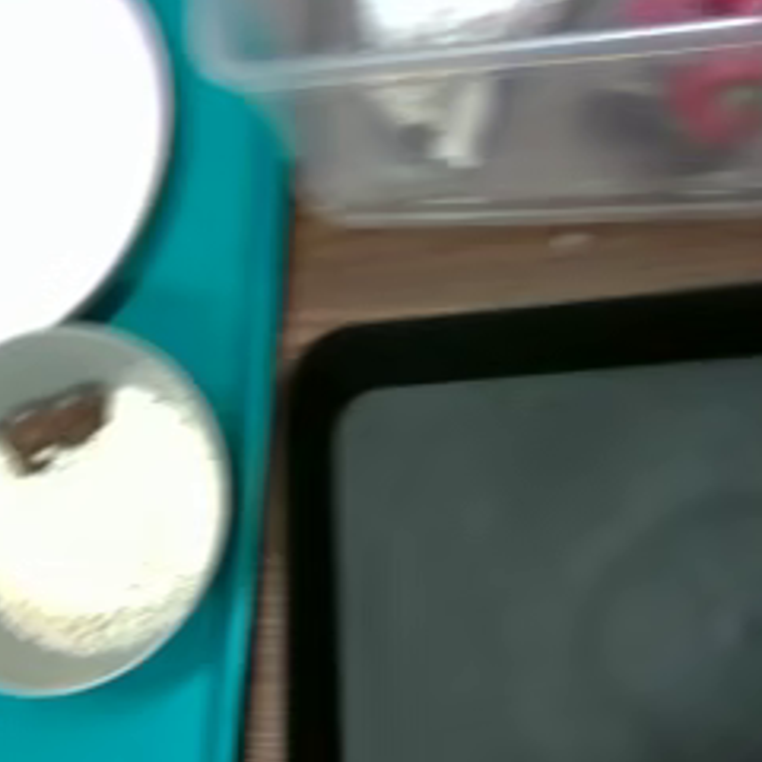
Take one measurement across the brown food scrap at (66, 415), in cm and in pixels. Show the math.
True size ≈ 3.9 cm
Edges: (9, 451), (104, 392)
Size in the image = sqrt((104 - 9)^2 + (451 - 392)^2) = 112 px
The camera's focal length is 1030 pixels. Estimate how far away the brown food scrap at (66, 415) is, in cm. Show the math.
Depth = focal length * true size / size in the image = 1030 * 3.9 / 112 = 35.9 cm
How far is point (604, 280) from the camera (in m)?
0.335
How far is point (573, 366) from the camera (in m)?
0.330
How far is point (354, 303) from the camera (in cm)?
36.0
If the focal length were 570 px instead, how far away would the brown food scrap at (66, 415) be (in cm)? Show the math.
Depth = focal length * true size / size in the image = 570 * 3.9 / 112 = 19.8 cm
